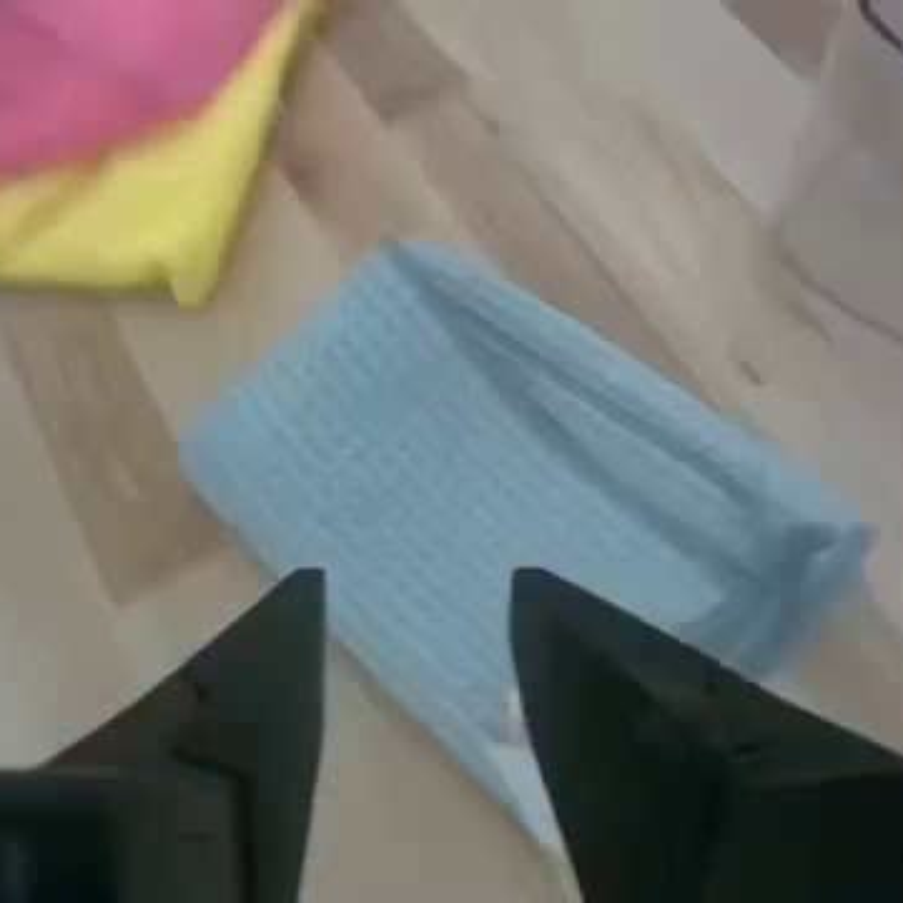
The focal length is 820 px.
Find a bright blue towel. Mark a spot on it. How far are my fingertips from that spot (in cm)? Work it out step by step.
Where the fingertips would meet: at (420, 594), depth ~ 10.9 cm
Bright blue towel: at (447, 442), depth ~ 28.0 cm
Forward = object depth - fingertip depth = 28.0 - 10.9 = 17.1 cm
Right of the fingertips ~ 2.6 cm
Down from the fingertips ~ -2.3 cm
Straight-line distance = sqrt(forward**2 + right**2 + down**2) = sqrt(17.1**2 + 2.6**2 + (-2.3)**2) = 17.4 cm
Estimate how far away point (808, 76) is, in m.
0.291
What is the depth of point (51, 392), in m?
0.317
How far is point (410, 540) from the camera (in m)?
0.273
